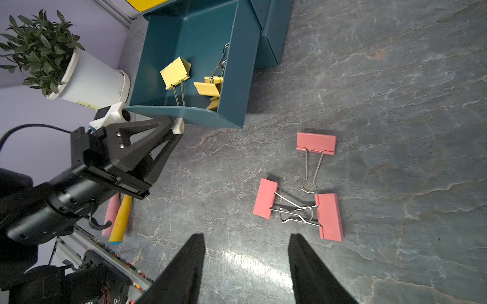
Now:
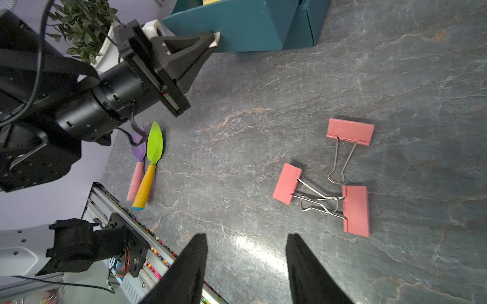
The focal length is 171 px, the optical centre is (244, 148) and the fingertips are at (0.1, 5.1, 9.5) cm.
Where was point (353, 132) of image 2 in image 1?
[319, 144]
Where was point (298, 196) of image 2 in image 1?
[276, 210]
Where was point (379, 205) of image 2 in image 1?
[348, 209]
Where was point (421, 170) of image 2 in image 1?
[378, 173]
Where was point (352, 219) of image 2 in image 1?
[326, 225]
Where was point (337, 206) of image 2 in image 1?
[312, 215]
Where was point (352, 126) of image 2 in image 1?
[317, 138]
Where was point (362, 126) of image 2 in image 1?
[326, 138]
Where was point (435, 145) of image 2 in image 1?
[387, 149]
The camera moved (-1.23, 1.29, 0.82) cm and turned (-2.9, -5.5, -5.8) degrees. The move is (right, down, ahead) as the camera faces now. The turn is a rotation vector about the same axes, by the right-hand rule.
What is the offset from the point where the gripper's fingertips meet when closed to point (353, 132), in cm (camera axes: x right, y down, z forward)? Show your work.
Same point in image 1: (319, 144)
Lens distortion: small
Corrected for the turn = (319, 144) rotated by (2.9, 5.5, 5.8) degrees = (340, 144)
Shift in x = 340 - 353 = -13 px
Pixels from centre = 340 - 244 = 96 px
Depth = (focal length * move right - pixels from centre * move ahead) / shift = (171 * (-1.23) - 96 * 0.82) / (-13) = (-210.33 - 78.72) / (-13) = -289.05 / (-13) = 22.2 cm
Right of the camera ≈ 14.1 cm
Down from the camera ≈ -1.9 cm
Offset = (right, down, depth) - fingertips = (14.1, -1.9, 22.2) - (0.1, 5.1, 9.5) = (14.0, -7.0, 12.7) cm
Is that point where the fingertips would close? no
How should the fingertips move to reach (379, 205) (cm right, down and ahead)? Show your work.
Same point in image 1: (348, 209)
Lens distortion: small
Corrected for the turn = (348, 209) rotated by (2.9, 5.5, 5.8) degrees = (363, 214)
Shift in x = 363 - 379 = -16 px
Pixels from centre = 363 - 244 = 119 px
Depth = (focal length * move right - pixels from centre * move ahead) / shift = (171 * (-1.23) - 119 * 0.82) / (-16) = (-210.33 - 97.58) / (-16) = -307.91 / (-16) = 19.2 cm
Right of the camera ≈ 15.2 cm
Down from the camera ≈ 6.1 cm
Offset = (right, down, depth) - fingertips = (15.2, 6.1, 19.2) - (0.1, 5.1, 9.5) = (15.1, 1.0, 9.7) cm
Is that point where the fingertips would close? no
